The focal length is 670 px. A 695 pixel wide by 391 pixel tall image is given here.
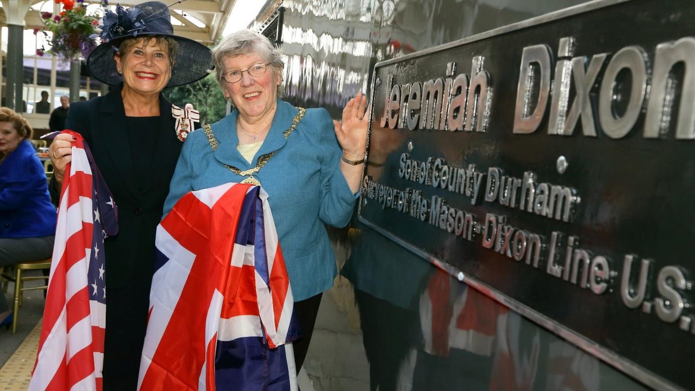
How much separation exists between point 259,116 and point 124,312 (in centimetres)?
111

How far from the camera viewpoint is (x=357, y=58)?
9.52 feet

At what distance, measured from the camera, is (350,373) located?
278 centimetres

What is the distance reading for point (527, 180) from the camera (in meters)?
1.30

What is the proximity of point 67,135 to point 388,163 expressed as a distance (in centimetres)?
137

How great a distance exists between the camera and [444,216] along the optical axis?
1712mm

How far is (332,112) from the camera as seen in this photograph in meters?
3.42

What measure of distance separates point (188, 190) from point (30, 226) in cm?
311

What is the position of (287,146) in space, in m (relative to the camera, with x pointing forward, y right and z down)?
(2.50, -0.23, -0.18)

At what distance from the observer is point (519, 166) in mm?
1344

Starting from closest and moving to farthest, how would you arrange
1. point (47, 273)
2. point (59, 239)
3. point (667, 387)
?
point (667, 387) → point (59, 239) → point (47, 273)

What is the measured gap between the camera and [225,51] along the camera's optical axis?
8.18ft

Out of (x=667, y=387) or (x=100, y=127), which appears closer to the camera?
(x=667, y=387)

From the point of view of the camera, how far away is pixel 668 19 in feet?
3.10

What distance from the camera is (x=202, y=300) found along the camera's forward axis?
2348 mm

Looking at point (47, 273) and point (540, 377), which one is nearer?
point (540, 377)

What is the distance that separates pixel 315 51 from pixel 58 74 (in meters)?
24.9

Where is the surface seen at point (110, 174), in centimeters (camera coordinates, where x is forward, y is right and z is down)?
(287, -102, -9)

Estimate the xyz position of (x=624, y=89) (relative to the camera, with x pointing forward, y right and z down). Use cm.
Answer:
(103, 43, -16)

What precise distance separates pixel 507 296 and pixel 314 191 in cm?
126

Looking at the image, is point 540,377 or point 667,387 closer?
point 667,387

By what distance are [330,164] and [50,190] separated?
1.33 metres

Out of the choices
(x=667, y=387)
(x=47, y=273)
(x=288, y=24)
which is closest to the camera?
(x=667, y=387)
